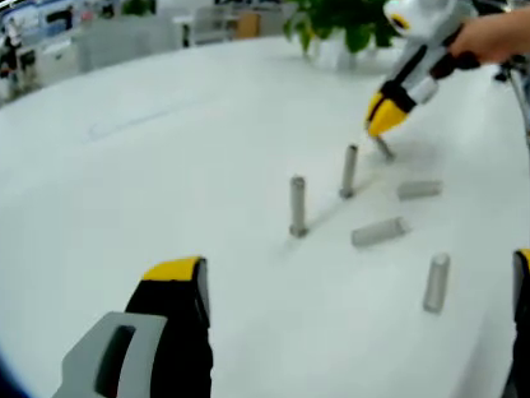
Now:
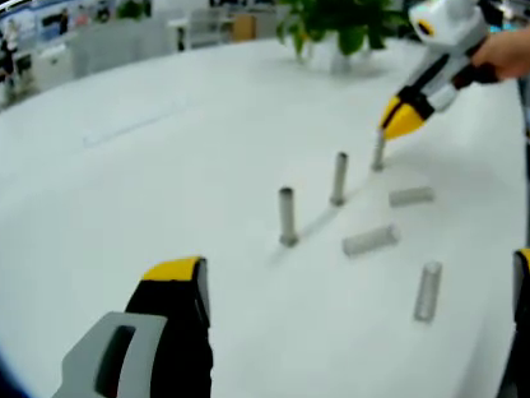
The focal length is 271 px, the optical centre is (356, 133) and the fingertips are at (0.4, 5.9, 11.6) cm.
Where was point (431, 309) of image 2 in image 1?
[440, 300]
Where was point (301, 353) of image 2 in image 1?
[308, 346]
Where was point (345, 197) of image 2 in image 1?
[355, 189]
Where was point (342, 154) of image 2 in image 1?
[352, 147]
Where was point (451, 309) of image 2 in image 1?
[458, 302]
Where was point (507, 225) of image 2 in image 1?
[515, 219]
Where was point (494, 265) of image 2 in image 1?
[499, 260]
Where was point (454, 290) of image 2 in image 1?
[461, 282]
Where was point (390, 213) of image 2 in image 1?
[398, 206]
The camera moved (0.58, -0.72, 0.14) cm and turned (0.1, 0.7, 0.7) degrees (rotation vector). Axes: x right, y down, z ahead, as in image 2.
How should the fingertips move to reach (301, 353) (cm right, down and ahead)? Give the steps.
In image 1: (308, 346)
Lens distortion: too large to triangulate
Depth ≈ 13.1 cm
Right of the camera ≈ -3.6 cm
Down from the camera ≈ 14.4 cm
Offset = (right, down, depth) - fingertips = (-3.6, 14.4, 13.1) - (0.4, 5.9, 11.6) = (-4.0, 8.5, 1.5) cm
Between the fingers? no
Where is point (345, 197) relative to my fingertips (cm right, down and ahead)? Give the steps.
In image 1: (355, 189)
Lens distortion: small
Corrected for the turn = (355, 189) rotated by (-0.1, -0.7, -0.7) degrees = (352, 190)
Parallax in x = 352 - 345 = 7 px, too small to triangulate
Depth ≈ 29.1 cm
Right of the camera ≈ -1.1 cm
Down from the camera ≈ 7.0 cm
Offset = (right, down, depth) - fingertips = (-1.1, 7.0, 29.1) - (0.4, 5.9, 11.6) = (-1.5, 1.1, 17.5) cm
Between the fingers? no
